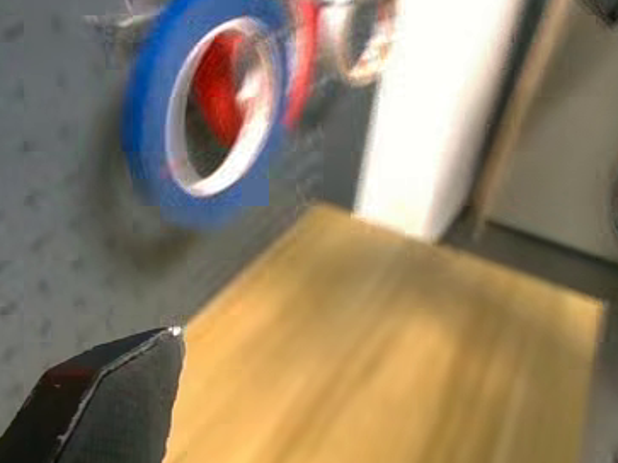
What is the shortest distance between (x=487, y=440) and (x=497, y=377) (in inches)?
2.53

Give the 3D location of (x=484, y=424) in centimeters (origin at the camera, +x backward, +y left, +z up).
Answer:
(-42.1, -11.4, -12.6)

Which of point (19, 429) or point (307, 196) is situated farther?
point (307, 196)

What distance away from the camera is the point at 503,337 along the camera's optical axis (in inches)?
19.87

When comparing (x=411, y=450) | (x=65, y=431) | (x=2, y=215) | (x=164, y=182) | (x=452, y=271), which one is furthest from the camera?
(x=452, y=271)

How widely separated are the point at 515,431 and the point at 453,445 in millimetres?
47

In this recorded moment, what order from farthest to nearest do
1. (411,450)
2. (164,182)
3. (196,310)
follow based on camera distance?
1. (196,310)
2. (411,450)
3. (164,182)

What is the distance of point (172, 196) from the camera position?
0.334 meters

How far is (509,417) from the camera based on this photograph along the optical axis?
429 mm

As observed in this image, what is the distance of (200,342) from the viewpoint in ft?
1.491

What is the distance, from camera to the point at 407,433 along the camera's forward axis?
0.407 metres

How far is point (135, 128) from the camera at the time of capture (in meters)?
0.301

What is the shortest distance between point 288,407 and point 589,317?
0.286m

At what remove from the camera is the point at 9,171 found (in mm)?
273

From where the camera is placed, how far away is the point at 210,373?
43.0cm

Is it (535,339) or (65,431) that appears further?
(535,339)

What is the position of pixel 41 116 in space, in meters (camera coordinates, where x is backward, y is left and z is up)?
(-0.280, 0.107, 0.046)

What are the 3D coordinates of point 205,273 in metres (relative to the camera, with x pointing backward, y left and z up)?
(-0.469, 0.072, -0.029)

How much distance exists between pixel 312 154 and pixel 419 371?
23.4 cm

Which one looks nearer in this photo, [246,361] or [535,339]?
[246,361]

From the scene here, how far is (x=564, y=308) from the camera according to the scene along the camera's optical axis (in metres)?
0.553

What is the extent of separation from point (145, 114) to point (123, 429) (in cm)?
23.4

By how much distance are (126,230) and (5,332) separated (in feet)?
0.274
